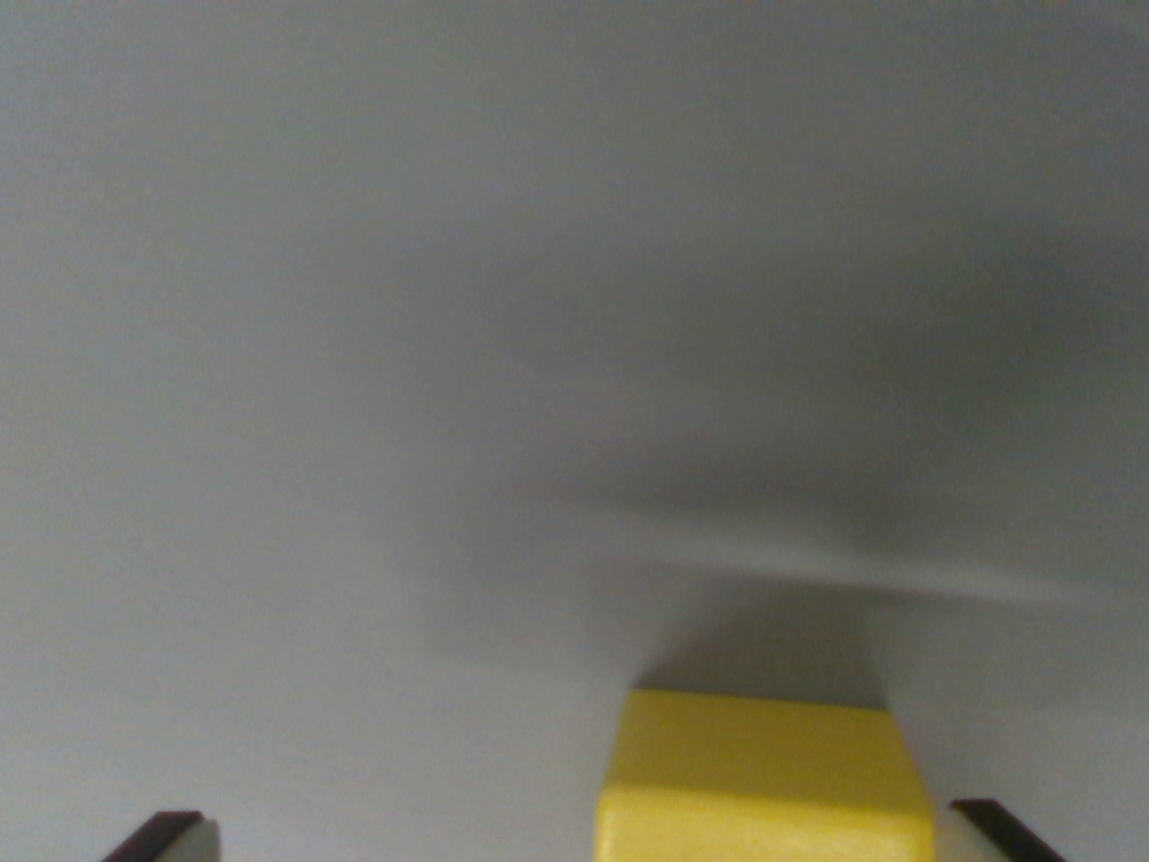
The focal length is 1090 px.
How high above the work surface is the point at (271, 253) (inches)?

~0 inches

